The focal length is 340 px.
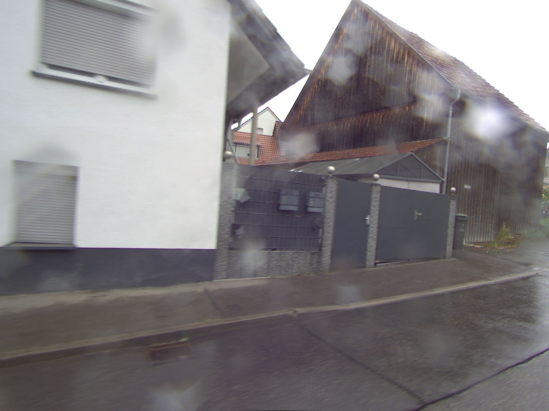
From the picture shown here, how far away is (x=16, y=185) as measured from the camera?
187 inches

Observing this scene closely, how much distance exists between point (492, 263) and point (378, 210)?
3.34m

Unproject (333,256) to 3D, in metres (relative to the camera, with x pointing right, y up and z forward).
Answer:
(1.21, -1.01, 6.91)

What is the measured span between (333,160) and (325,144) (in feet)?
11.2

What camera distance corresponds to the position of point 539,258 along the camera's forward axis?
9450mm

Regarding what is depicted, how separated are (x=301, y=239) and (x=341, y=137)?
374 inches

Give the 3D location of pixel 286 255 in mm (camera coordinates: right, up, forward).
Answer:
(229, -909, 6335)

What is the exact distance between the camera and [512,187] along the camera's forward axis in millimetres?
14558

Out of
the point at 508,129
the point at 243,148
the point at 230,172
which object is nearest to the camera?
the point at 230,172

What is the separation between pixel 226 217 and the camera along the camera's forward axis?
226 inches

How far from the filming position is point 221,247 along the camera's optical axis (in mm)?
5682

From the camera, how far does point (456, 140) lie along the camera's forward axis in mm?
11710

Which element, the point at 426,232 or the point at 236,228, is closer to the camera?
the point at 236,228

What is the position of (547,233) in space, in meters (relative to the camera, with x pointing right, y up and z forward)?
(12.38, -1.23, 15.04)

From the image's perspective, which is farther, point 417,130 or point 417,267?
point 417,130

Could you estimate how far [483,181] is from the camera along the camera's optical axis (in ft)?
42.6

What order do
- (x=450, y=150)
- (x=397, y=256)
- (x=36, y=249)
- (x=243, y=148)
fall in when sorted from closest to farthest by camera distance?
(x=36, y=249), (x=397, y=256), (x=450, y=150), (x=243, y=148)

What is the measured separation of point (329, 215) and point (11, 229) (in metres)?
5.17

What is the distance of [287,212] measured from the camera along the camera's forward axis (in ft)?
20.7

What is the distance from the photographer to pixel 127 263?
5.06 m

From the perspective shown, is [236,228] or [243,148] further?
[243,148]

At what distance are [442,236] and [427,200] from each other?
43.5 inches

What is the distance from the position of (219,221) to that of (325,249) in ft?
7.57
